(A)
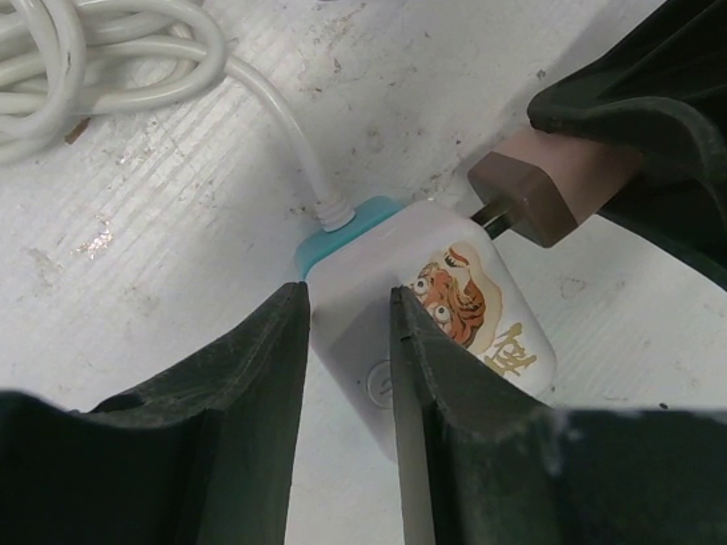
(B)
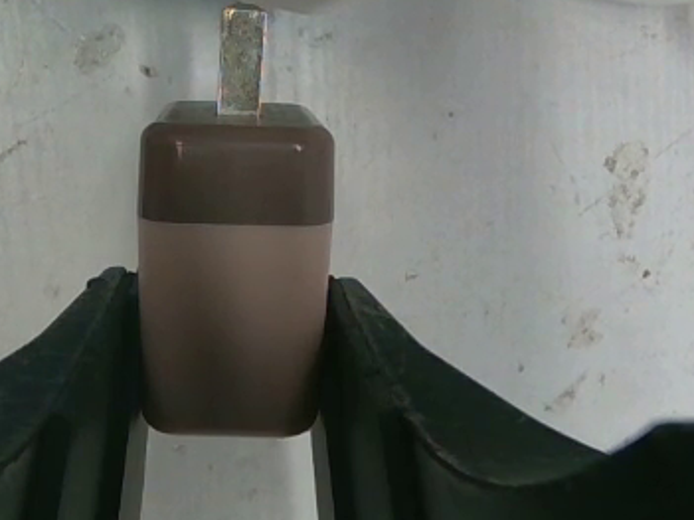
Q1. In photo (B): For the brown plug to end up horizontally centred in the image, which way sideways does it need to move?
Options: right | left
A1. right

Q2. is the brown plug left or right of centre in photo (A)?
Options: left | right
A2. right

